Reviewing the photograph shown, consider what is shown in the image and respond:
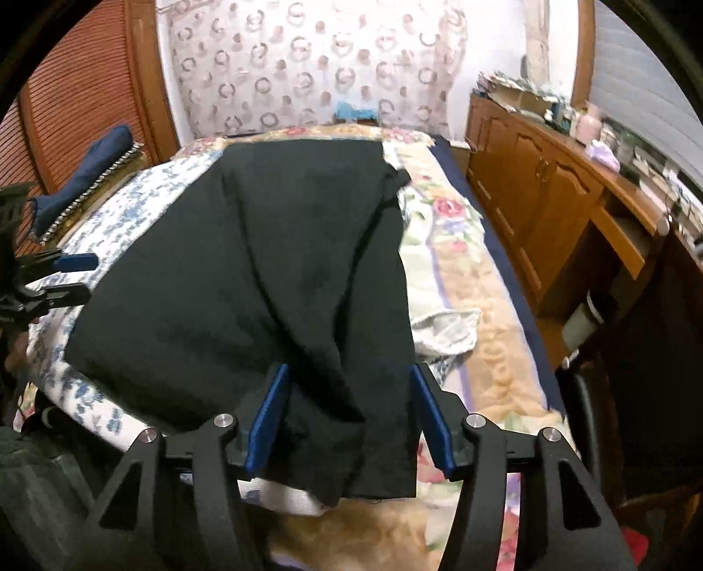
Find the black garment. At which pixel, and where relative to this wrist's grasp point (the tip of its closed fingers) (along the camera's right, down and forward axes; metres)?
(246, 264), offset (-0.059, -0.056, 0.015)

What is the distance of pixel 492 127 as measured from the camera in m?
1.26

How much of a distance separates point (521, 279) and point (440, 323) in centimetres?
104.8

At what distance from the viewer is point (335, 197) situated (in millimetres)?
188

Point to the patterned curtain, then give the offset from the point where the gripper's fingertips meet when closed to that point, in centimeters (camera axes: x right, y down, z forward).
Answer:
[308, 66], offset (-30.0, -164.0, 122.9)

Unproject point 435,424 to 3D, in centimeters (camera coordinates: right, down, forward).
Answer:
(2.6, 4.0, 7.7)

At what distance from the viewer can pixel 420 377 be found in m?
0.10

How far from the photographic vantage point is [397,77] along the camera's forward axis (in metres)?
1.40

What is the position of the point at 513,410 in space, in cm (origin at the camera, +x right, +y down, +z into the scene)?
(25.4, 17.5, 34.9)

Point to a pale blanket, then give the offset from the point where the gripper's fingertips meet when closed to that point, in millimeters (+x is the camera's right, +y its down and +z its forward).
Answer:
(475, 281), offset (245, -70, 377)

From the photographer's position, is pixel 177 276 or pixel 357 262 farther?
pixel 357 262

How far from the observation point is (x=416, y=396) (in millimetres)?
100

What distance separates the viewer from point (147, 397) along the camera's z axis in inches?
3.86

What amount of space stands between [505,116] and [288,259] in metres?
1.64

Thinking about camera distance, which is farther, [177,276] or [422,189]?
[422,189]

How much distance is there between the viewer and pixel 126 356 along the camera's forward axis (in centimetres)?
9.7

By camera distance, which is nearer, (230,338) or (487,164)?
(230,338)

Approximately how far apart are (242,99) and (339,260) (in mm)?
2142

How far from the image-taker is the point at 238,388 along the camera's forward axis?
0.360 feet

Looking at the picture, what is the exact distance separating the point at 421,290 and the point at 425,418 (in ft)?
1.38

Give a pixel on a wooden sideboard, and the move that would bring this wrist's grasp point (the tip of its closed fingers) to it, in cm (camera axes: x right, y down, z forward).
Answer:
[549, 198], offset (85.4, -47.0, 76.1)
